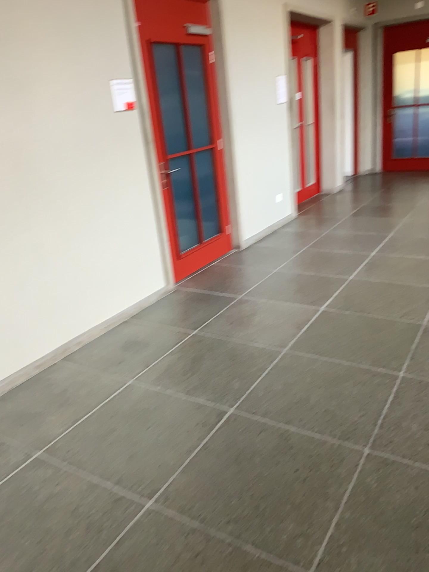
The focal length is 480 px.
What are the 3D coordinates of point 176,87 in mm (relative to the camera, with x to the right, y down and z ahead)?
(-339, -1720, 4168)

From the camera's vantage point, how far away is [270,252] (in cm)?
488

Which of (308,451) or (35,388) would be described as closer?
(308,451)

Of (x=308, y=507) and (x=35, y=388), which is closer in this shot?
(x=308, y=507)

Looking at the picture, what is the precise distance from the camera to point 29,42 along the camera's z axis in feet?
9.18

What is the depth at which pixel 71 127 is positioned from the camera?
311 centimetres

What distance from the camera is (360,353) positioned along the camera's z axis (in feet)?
9.50

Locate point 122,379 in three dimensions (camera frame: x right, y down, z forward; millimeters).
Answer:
(-554, 573, 2865)

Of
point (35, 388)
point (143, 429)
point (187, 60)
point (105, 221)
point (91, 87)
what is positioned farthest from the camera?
point (187, 60)

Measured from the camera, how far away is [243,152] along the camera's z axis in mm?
4953

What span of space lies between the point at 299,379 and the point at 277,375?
0.44 feet

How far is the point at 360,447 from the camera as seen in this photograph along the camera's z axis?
84.2 inches

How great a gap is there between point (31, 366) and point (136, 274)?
3.74 feet

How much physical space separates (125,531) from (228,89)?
403cm

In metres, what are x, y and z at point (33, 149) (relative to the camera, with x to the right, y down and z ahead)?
(-1.10, -0.81, 2.88)

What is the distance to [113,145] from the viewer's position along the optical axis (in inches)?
136

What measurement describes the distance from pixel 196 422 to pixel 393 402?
100cm

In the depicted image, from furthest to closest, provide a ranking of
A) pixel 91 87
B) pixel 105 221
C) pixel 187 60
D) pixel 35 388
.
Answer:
pixel 187 60 > pixel 105 221 > pixel 91 87 > pixel 35 388

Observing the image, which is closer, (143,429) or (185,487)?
(185,487)

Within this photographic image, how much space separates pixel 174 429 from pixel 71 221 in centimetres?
160

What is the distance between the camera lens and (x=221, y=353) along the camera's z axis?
3070 millimetres

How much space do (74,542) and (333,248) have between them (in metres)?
3.73

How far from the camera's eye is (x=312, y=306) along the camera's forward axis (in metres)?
3.61
